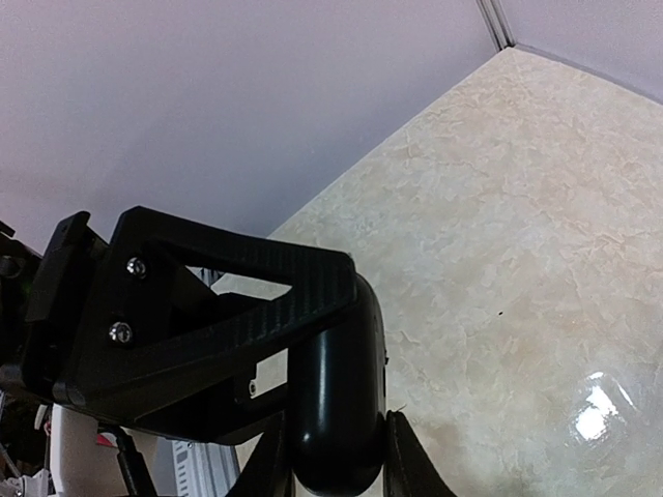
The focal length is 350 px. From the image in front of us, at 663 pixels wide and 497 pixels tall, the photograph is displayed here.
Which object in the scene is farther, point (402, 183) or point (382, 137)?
point (382, 137)

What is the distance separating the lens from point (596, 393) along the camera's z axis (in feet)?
0.705

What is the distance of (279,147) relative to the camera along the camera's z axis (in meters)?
0.569

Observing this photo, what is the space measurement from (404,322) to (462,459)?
15.6 centimetres

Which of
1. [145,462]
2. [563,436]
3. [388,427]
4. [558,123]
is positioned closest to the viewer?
[388,427]

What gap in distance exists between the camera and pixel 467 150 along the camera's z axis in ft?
1.453

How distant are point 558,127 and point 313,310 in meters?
0.442

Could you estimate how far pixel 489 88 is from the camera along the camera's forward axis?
482mm

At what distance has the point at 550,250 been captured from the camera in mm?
306

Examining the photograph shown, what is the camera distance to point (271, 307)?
0.280 feet

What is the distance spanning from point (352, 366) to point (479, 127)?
0.464 meters

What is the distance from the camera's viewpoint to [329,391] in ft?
0.261

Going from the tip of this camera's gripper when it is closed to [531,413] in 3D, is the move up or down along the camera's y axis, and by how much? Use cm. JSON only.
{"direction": "down", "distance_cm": 8.6}

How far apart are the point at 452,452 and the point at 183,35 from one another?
593 mm

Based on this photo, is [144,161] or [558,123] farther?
[144,161]

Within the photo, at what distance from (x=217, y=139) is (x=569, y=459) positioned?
598 mm

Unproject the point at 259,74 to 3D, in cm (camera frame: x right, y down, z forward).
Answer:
(-11.1, -26.2, 48.4)

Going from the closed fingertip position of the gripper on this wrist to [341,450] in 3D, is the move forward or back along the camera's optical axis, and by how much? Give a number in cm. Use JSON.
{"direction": "back", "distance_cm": 1.9}

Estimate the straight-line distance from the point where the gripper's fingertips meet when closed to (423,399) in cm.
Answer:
24.5

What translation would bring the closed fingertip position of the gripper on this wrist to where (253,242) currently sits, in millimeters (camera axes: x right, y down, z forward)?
(-23, -54, 4)

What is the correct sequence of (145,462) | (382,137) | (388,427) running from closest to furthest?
(388,427), (145,462), (382,137)

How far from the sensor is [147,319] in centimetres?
9.3

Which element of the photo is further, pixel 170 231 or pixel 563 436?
pixel 563 436

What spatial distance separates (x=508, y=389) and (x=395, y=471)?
9.80 inches

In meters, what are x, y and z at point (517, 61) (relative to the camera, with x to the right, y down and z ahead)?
(0.308, -0.310, 0.479)

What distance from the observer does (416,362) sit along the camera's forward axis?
0.330 metres

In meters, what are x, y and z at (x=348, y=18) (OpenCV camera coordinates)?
(0.024, -0.355, 0.469)
